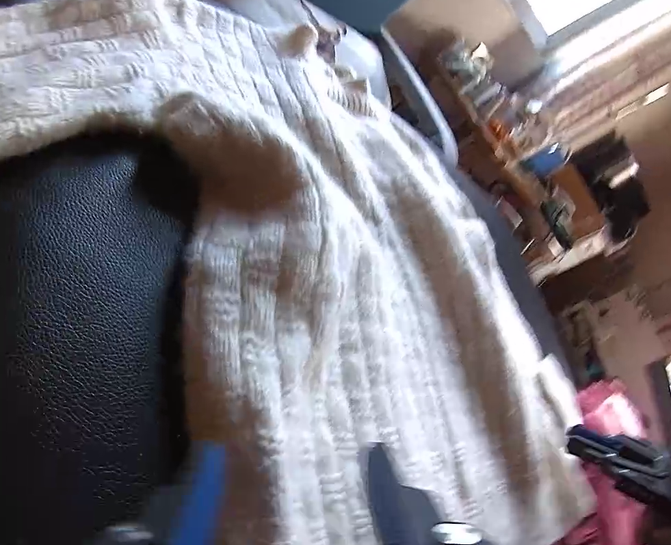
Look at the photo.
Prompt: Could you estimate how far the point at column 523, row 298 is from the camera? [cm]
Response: approximately 66.8 cm

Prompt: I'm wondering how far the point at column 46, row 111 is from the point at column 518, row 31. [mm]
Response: approximately 1732 mm

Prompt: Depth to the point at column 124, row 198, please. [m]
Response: approximately 0.179 m

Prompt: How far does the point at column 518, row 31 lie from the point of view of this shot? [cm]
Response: approximately 135.5 cm

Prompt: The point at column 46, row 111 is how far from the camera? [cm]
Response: approximately 14.8 cm

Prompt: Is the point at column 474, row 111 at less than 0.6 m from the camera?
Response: nope

